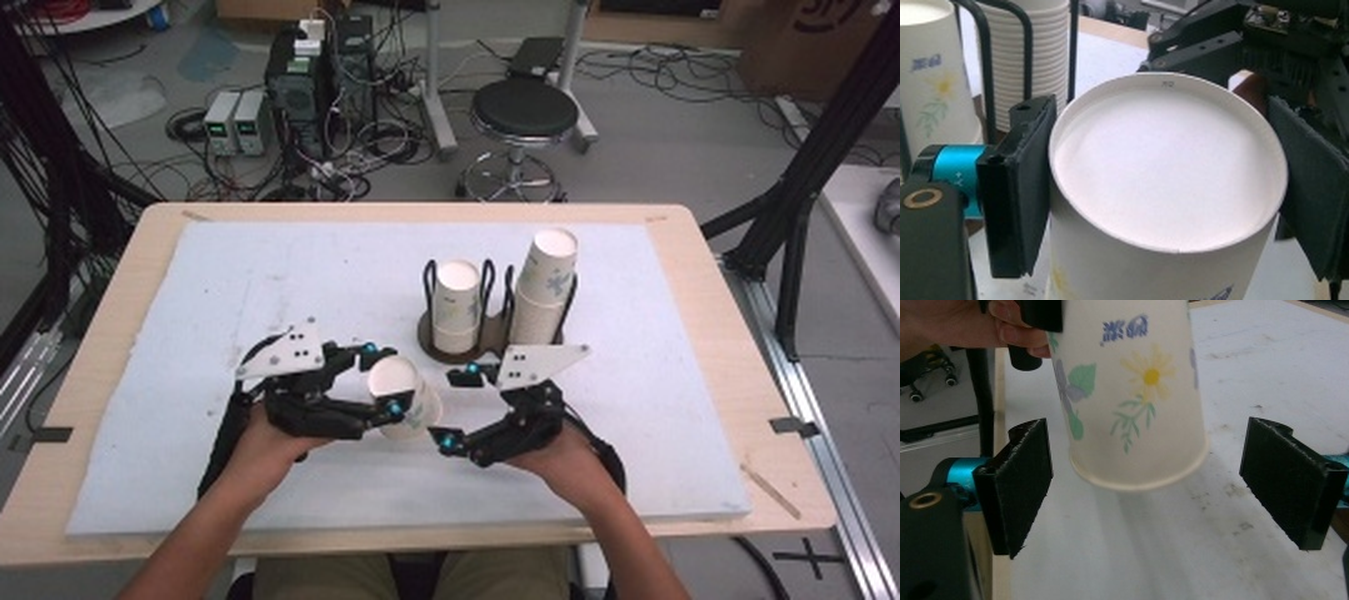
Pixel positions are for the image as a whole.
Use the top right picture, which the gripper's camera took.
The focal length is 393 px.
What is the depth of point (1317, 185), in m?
0.08
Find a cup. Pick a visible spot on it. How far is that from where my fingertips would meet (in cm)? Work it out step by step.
Where the fingertips would meet: at (1158, 147), depth ≈ 11.4 cm
Cup: at (1165, 210), depth ≈ 7.7 cm
Ahead = object depth − fingertip depth = 7.7 − 11.4 = -3.7 cm
Right of the fingertips ≈ -0.2 cm
Down from the fingertips ≈ 1.0 cm
Distance = √(ahead² + right² + down²) = √((-3.7)² + (-0.2)² + 1.0²) = 3.8 cm
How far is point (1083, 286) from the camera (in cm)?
8.1
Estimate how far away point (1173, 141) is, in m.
0.09
